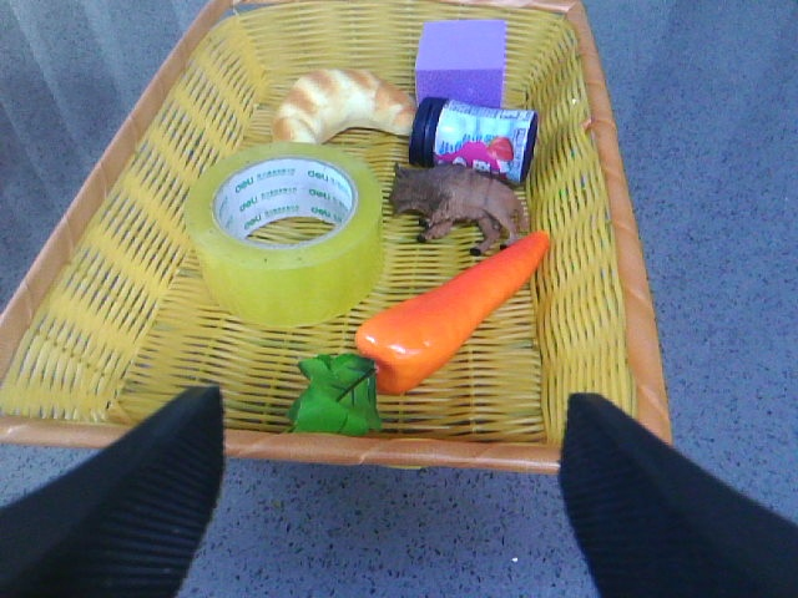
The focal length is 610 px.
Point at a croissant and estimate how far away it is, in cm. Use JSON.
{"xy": [339, 102], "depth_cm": 43.7}
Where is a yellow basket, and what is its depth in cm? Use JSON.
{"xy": [600, 237], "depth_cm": 32.0}
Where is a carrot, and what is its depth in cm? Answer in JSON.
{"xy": [450, 312], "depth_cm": 31.1}
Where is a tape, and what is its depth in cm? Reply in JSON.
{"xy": [286, 229], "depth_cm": 40.0}
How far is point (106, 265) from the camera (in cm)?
31.8
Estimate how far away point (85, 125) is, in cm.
48.2
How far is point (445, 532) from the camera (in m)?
0.281
